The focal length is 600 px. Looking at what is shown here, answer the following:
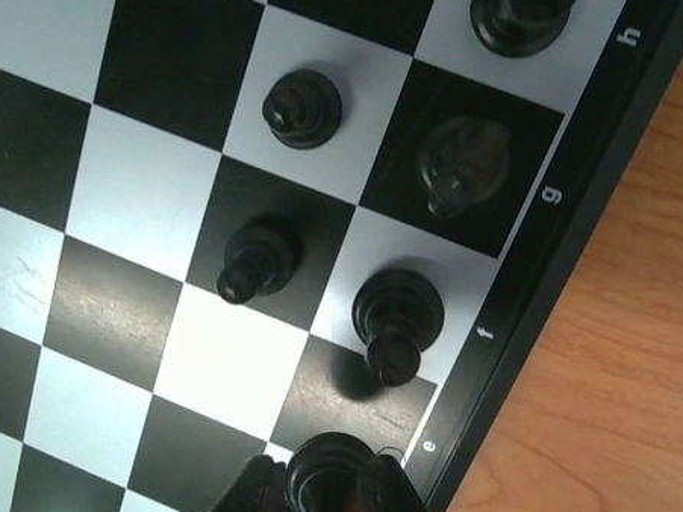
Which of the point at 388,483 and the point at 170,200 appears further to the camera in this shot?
the point at 170,200

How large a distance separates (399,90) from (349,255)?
0.036 metres

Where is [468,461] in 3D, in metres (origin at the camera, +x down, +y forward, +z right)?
(0.049, 0.140, 0.030)

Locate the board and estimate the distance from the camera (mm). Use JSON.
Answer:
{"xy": [106, 53], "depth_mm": 128}

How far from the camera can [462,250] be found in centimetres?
12.7

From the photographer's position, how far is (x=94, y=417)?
152mm

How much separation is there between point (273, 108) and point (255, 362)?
6.4 cm

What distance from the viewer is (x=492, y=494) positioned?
0.159 metres

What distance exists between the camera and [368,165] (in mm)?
126

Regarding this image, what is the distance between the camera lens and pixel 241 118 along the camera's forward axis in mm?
127

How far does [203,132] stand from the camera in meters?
0.129

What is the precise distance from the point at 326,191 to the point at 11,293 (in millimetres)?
85

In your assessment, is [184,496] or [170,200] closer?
[170,200]

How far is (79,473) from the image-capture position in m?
0.157

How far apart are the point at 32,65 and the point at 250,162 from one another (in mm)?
54

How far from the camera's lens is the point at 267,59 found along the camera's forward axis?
12.3 cm

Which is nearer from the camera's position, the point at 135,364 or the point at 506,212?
the point at 506,212

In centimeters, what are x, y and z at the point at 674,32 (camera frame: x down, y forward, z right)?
(-4.1, 11.2, 6.1)
